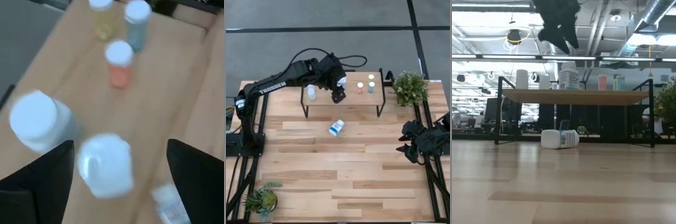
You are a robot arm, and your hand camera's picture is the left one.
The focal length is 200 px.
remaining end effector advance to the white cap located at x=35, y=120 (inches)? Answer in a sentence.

Along the tool axis, the white cap located at x=35, y=120 sits beyond the tool tip by 1.9 inches.

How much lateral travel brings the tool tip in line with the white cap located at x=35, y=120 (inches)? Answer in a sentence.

The horizontal offset in the image from the tool tip to the white cap located at x=35, y=120 is 2.4 inches left.

